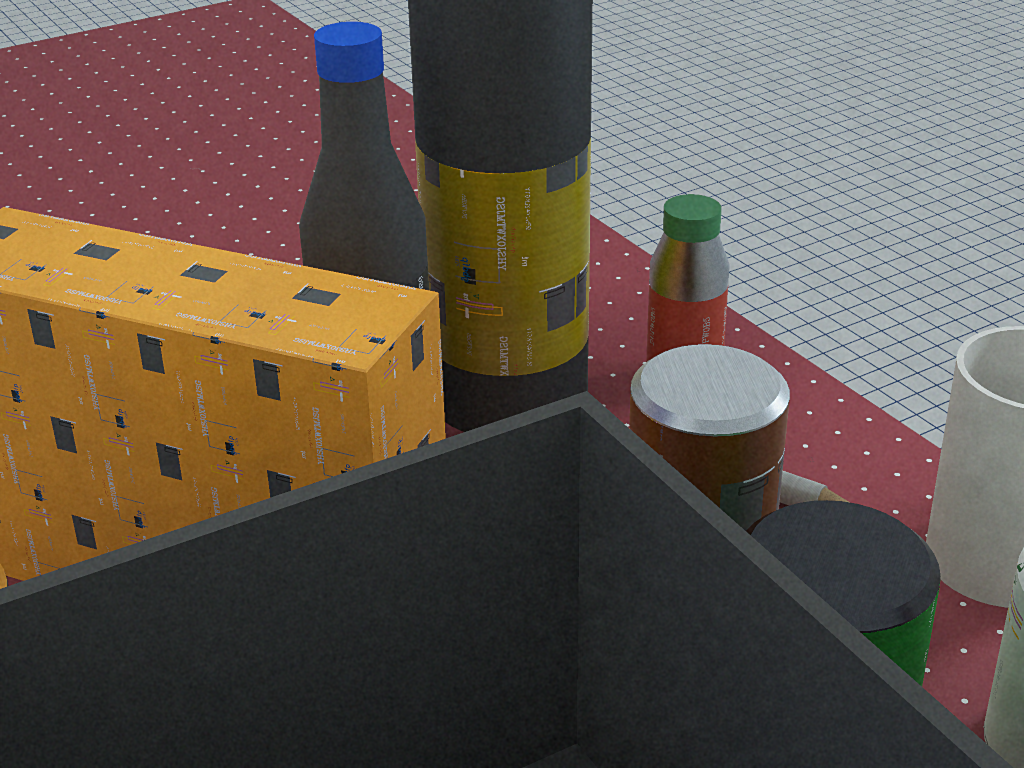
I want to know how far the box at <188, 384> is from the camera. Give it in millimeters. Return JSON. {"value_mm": 624}
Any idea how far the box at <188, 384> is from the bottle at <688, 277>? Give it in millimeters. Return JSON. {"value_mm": 294}
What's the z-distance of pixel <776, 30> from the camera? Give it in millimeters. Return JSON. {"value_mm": 3825}
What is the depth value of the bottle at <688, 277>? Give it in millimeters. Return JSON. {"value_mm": 809}
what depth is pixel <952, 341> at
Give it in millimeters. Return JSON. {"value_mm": 2602}
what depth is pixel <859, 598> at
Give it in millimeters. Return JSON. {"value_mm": 552}
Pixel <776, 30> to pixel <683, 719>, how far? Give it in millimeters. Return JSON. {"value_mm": 3472}
